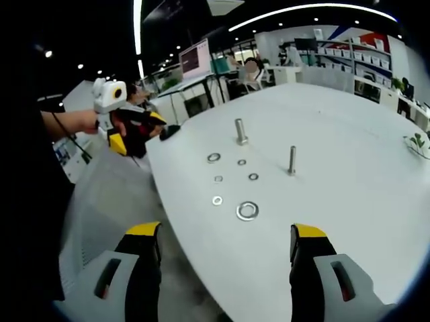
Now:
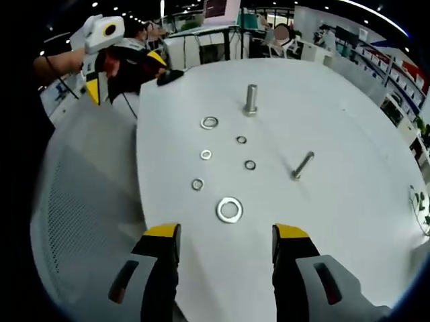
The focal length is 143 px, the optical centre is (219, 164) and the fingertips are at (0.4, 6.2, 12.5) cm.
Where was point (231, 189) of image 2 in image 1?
[245, 196]
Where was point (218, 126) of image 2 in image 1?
[221, 158]
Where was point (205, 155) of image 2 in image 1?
[217, 180]
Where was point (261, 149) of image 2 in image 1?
[259, 164]
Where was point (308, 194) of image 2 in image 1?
[306, 181]
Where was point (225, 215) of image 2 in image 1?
[245, 215]
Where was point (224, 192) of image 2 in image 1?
[239, 200]
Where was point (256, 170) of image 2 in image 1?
[259, 178]
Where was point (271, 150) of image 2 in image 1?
[267, 162]
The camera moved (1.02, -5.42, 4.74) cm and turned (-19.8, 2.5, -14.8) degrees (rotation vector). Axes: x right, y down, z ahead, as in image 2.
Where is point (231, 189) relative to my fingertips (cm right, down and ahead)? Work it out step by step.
Same point in image 1: (245, 196)
Lens distortion: small
Corrected for the turn = (245, 196) rotated by (19.8, -2.5, 14.8) degrees = (236, 151)
Parallax in y = 151 - 189 = -38 px
Pixels from centre = 151 - 164 = -13 px
Depth = (focal length · move down - pixels from centre · move ahead) / parallax = (143 · (-5.42) - (-13) · 4.74) / (-38) = (-775.06 - (-61.62)) / (-38) = -713.44 / (-38) = 18.8 cm
Right of the camera = (x - centre x) · depth / focal length = (231 - 219) · 18.8 / 143 = 1.6 cm
Down from the camera = (y - centre y) · depth / focal length = (189 - 164) · 18.8 / 143 = 3.3 cm
Offset = (right, down, depth) - fingertips = (1.6, 3.3, 18.8) - (0.4, 6.2, 12.5) = (1.2, -2.9, 6.3) cm
Is that point where the fingertips would close? no
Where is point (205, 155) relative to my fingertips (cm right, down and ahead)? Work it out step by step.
Same point in image 1: (217, 180)
Lens distortion: small
Corrected for the turn = (217, 180) rotated by (19.8, -2.5, 14.8) degrees = (213, 129)
Parallax in y = 129 - 155 = -26 px
Pixels from centre = 129 - 164 = -35 px
Depth = (focal length · move down - pixels from centre · move ahead) / parallax = (143 · (-5.42) - (-35) · 4.74) / (-26) = (-775.06 - (-165.9)) / (-26) = -609.16 / (-26) = 23.4 cm
Right of the camera ≈ -2.4 cm
Down from the camera ≈ -1.3 cm
Offset = (right, down, depth) - fingertips = (-2.4, -1.3, 23.4) - (0.4, 6.2, 12.5) = (-2.8, -7.5, 10.9) cm
Is that point where the fingertips would close? no
